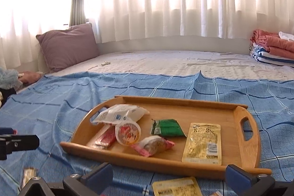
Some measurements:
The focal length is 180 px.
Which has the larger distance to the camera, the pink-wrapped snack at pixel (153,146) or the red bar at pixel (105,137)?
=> The more distant is the red bar.
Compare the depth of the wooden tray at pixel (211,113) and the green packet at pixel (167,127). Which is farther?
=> The wooden tray is farther.
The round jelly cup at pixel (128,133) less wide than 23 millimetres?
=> No
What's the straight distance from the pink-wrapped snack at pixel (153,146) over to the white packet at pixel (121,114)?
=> Best guess: 121 millimetres.
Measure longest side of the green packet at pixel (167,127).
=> Around 57 millimetres, longest side.
